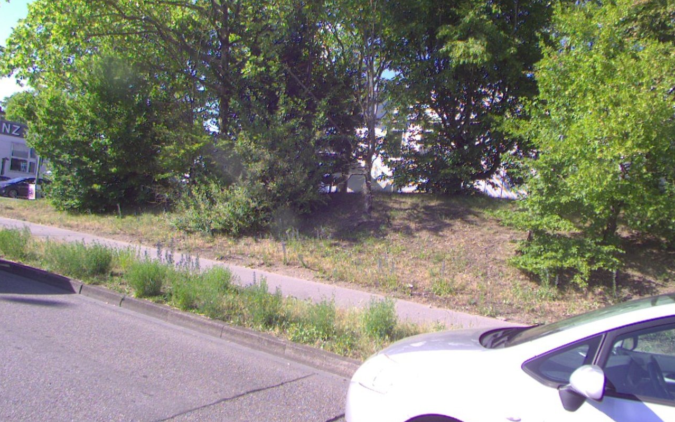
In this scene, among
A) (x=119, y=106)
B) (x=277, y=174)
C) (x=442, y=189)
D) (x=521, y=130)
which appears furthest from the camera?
(x=119, y=106)

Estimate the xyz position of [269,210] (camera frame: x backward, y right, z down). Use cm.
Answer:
(-1464, -191, -1)

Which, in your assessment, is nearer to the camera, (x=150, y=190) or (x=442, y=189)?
(x=442, y=189)

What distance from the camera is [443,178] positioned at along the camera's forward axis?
1529 cm

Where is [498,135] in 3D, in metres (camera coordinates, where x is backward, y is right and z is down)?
(-13.98, 4.33, -1.94)

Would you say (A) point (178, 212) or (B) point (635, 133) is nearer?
(B) point (635, 133)

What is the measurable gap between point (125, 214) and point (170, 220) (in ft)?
9.40

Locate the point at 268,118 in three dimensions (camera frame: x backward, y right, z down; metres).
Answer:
(-16.00, -2.10, -2.70)

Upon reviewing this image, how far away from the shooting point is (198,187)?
15279mm

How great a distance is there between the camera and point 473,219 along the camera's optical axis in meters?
13.4

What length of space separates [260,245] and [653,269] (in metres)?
8.84

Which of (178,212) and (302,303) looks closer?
(302,303)

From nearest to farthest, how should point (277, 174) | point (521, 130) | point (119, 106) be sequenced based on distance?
1. point (521, 130)
2. point (277, 174)
3. point (119, 106)

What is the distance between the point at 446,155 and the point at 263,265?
7.28 metres

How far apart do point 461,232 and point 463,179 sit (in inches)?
113

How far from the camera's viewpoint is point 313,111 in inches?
742

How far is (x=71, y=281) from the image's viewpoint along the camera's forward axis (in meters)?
8.41

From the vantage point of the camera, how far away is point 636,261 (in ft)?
34.1

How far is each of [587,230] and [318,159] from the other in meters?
7.56

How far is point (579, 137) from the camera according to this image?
363 inches

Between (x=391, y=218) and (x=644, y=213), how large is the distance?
21.1 feet

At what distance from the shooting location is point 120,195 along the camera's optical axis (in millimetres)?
17261

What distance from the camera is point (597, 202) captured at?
9831 millimetres
